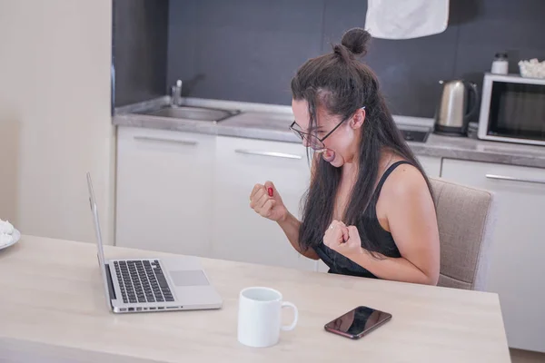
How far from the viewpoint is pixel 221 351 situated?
4.29ft

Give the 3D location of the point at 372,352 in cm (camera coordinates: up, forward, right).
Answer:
(-31, 133, 18)

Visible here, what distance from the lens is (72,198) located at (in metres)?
3.08

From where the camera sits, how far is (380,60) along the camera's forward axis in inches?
136

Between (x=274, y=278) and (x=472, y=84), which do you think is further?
(x=472, y=84)

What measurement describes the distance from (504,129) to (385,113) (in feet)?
4.57

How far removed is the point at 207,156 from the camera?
3156mm

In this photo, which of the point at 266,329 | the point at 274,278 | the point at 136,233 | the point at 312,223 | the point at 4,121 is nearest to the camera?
the point at 266,329

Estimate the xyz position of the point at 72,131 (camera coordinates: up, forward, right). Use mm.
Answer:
(206, 3023, -819)

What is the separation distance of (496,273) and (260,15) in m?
1.62

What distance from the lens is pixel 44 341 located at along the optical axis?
1.31 metres

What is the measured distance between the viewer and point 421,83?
135 inches

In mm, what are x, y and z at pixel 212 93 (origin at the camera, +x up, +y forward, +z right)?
(439, 3707, -303)

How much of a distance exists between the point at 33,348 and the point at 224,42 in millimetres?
2527

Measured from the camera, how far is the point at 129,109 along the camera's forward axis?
333cm

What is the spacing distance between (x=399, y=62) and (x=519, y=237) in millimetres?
1012

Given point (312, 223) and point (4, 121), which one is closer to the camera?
point (312, 223)

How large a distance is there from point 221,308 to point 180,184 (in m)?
1.75

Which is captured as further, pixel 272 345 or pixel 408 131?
pixel 408 131

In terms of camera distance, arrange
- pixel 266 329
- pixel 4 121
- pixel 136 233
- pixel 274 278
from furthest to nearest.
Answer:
pixel 136 233 → pixel 4 121 → pixel 274 278 → pixel 266 329

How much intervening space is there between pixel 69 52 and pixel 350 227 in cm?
177

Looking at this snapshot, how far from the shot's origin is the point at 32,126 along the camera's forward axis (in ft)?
9.52

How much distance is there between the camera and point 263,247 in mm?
3174
